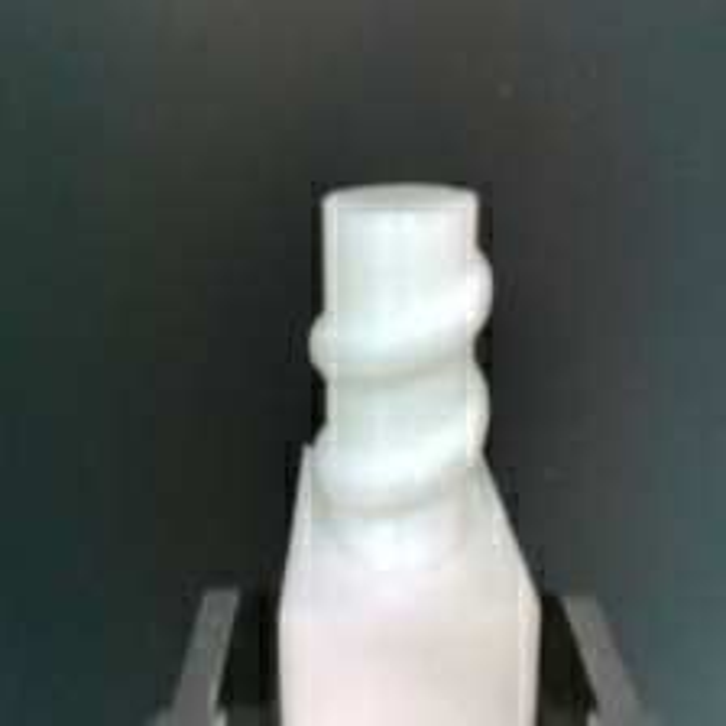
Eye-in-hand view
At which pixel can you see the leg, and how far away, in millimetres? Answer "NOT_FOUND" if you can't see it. (397, 487), 68mm
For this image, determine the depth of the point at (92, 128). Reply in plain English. It's about 114mm away.
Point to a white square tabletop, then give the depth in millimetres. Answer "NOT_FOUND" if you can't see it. NOT_FOUND
